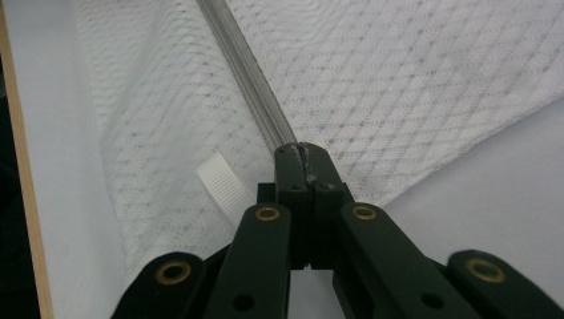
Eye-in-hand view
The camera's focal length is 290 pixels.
Find the grey zipper track. Give the pixel, then the depth in centimeters. (249,80), 13.6 cm
